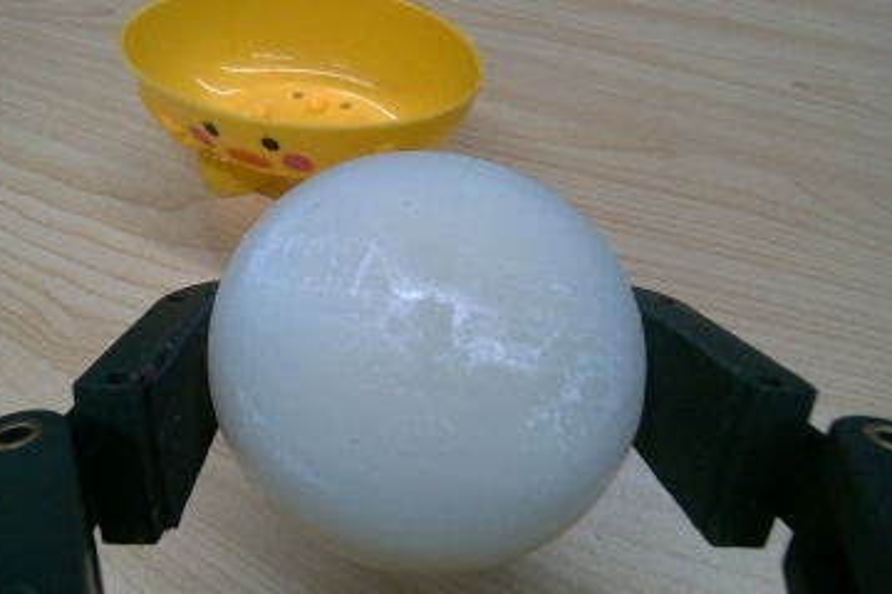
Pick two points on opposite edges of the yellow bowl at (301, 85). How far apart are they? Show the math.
True span ≈ 10.8 cm
Edges: (142, 99), (474, 99)
Apparent span = 474 - 142 = 332 px
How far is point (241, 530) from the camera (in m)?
0.15
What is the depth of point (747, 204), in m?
0.20
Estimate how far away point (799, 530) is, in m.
0.07
